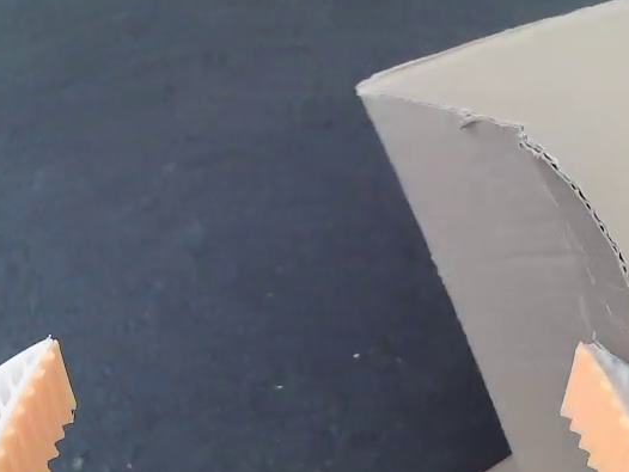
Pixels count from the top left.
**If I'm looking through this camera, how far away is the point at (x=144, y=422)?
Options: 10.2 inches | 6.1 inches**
10.2 inches

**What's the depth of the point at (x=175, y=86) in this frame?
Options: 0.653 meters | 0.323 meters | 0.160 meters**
0.323 meters

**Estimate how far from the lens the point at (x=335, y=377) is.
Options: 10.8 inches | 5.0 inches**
10.8 inches

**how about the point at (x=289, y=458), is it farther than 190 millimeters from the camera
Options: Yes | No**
Yes

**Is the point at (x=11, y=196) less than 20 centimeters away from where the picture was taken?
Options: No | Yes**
No

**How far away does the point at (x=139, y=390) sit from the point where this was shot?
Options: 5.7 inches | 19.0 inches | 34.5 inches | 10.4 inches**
10.4 inches

